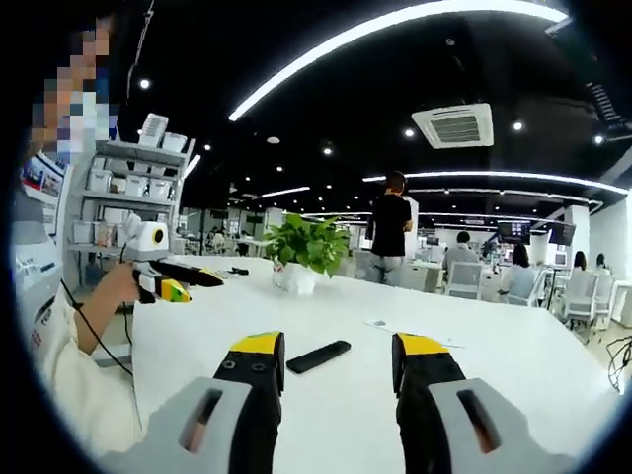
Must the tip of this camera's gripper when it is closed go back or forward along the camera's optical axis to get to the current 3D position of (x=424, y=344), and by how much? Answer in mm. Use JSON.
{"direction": "back", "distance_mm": 42}

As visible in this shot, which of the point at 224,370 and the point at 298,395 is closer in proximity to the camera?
the point at 224,370

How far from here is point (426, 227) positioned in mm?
4975

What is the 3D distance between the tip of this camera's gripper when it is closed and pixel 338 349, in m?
0.235

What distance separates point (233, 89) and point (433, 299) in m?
2.989

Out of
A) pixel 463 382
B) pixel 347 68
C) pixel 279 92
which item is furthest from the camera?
pixel 279 92

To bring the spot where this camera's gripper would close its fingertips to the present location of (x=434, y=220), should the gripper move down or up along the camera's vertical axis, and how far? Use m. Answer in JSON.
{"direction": "up", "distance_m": 0.610}

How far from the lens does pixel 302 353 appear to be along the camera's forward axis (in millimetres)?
321

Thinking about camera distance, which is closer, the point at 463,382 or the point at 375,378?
the point at 463,382

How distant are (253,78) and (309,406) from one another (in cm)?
283.3

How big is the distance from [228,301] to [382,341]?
44.6 centimetres

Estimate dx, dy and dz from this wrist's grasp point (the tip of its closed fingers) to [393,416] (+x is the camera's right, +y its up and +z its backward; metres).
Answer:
(0.058, -0.146, -0.042)

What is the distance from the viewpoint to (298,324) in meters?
0.437

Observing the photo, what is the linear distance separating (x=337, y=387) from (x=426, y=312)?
1.127 ft

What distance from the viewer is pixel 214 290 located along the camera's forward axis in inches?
24.93

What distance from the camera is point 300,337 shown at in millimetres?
380

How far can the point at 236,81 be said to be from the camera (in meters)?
1.768

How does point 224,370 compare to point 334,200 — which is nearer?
point 224,370

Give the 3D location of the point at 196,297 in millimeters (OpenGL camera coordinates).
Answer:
(-437, -177, -541)

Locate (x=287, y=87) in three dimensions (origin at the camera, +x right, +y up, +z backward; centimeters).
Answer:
(-57.6, 196.9, -205.8)

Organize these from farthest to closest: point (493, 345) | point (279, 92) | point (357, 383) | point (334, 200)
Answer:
point (334, 200) → point (279, 92) → point (493, 345) → point (357, 383)

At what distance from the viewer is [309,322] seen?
0.453 meters

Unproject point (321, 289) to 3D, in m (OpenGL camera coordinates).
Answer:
(-0.041, -0.170, -0.727)

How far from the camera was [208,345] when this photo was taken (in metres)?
0.302

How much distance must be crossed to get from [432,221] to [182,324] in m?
5.441

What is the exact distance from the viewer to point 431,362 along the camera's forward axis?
0.070 metres

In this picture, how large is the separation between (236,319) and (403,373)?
1.527 ft
